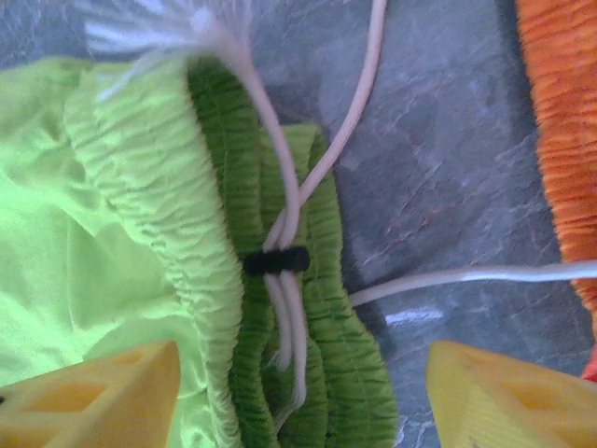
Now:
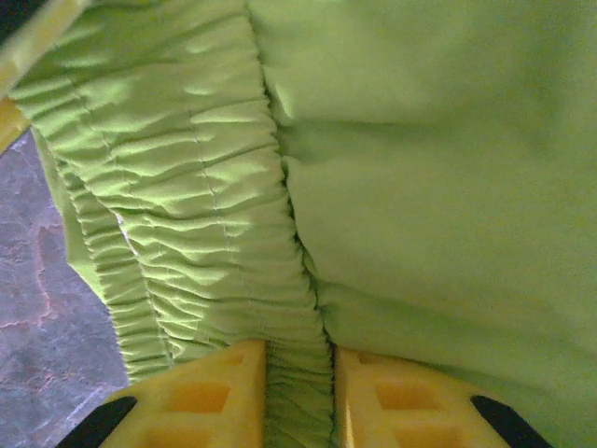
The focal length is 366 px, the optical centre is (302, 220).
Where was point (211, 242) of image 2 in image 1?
out of view
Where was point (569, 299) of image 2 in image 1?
out of view
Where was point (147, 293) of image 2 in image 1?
out of view
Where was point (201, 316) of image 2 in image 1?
out of view
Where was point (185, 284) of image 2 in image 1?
out of view
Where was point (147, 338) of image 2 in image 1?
out of view
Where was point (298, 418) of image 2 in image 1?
out of view
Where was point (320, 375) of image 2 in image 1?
out of view
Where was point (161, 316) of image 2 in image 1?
out of view
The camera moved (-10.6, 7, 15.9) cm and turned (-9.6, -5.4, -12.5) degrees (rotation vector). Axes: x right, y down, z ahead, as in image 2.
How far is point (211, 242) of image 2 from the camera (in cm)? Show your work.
Match in image 1: out of view, so can't triangulate
Depth by eye: about 8.1 cm
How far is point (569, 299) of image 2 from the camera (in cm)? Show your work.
Match in image 1: out of view, so can't triangulate
Depth by eye: about 7.1 cm
